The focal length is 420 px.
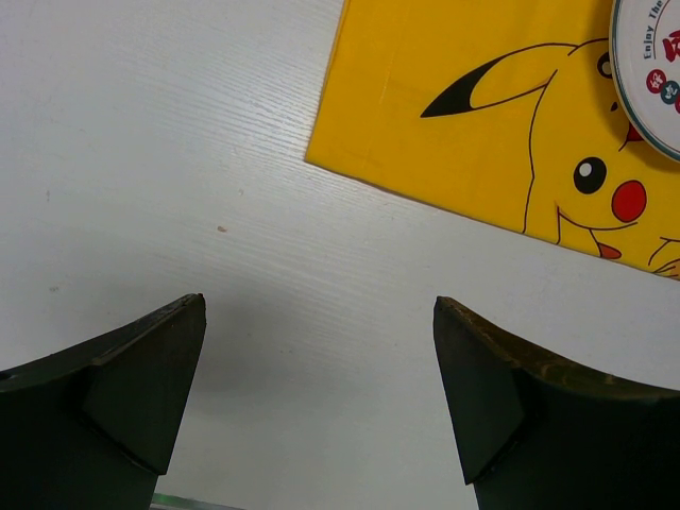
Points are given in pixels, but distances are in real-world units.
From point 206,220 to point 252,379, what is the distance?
123 millimetres

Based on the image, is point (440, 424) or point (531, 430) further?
point (440, 424)

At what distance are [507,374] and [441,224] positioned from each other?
24.5 cm

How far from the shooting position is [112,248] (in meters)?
0.286

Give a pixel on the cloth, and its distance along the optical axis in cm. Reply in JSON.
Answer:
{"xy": [468, 138], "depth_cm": 31.2}

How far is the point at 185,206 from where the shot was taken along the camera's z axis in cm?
29.0

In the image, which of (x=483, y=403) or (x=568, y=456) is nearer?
(x=568, y=456)

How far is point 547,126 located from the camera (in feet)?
1.052

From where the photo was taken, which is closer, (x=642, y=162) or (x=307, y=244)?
(x=307, y=244)

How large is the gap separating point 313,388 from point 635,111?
32.4 centimetres

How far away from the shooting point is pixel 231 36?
0.280m

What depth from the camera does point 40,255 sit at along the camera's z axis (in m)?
0.280

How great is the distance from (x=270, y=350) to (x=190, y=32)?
0.748 ft

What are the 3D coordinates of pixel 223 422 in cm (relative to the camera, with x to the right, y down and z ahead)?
(-8.2, 12.4, 31.6)

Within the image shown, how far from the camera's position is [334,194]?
305mm

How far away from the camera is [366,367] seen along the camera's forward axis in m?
0.327

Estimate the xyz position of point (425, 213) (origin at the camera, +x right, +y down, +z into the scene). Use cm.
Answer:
(7.1, -3.5, 31.8)

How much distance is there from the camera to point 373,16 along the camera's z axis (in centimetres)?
29.0
